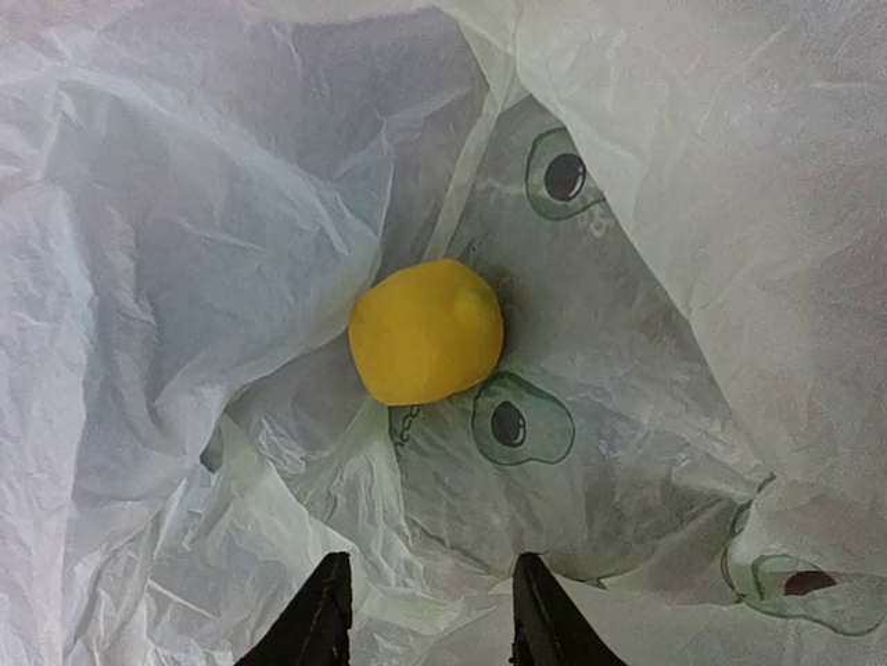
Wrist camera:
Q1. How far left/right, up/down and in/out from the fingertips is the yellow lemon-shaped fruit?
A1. 3 millimeters to the left; 2 millimeters up; 118 millimeters forward

